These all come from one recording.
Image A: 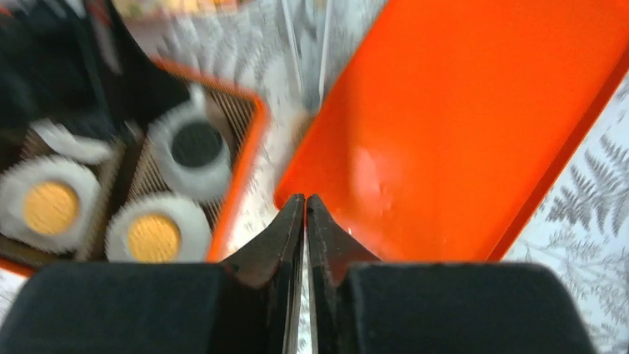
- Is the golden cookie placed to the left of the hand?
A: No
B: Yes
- B
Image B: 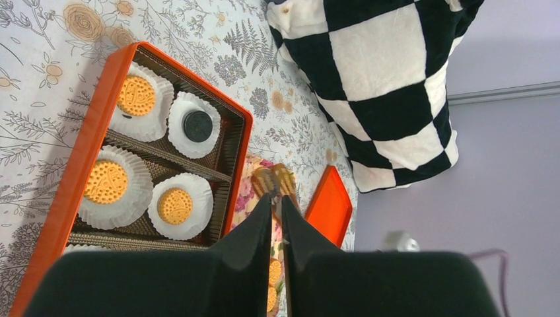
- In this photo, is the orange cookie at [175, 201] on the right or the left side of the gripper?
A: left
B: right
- A
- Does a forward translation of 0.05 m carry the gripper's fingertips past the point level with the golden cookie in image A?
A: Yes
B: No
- B
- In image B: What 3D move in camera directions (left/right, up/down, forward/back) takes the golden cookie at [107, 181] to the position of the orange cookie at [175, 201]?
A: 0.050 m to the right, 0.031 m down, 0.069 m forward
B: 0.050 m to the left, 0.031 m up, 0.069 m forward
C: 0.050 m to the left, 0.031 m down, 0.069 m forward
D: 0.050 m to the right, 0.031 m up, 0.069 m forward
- A
